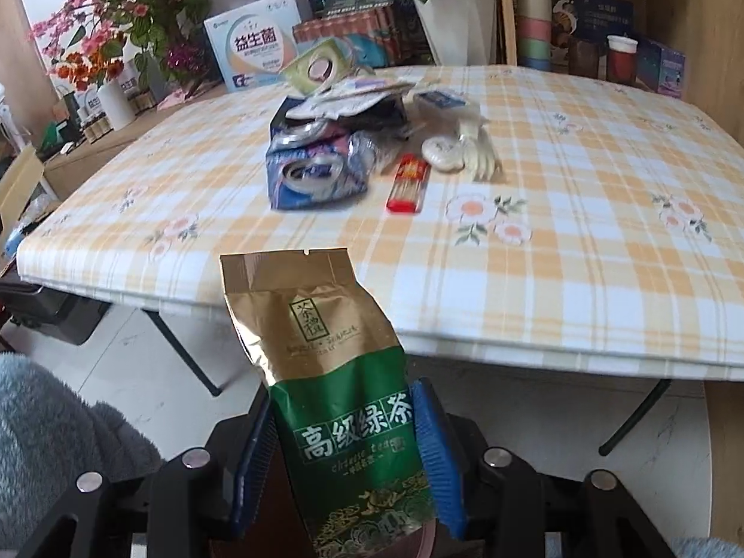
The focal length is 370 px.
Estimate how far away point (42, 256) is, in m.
0.416
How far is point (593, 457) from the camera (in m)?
0.519
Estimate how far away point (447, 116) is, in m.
0.346
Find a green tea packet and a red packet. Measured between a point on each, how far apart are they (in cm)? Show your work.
Green tea packet: at (331, 359), depth ≈ 11.3 cm
Red packet: at (406, 194), depth ≈ 28.0 cm
Gap in the image plane ≈ 11.3 cm
Depth gap = 28.0 - 11.3 = 16.7 cm
Total distance = √(gap in the image plane² + depth gap²) = √(11.3² + 16.7²) = 20.2 cm
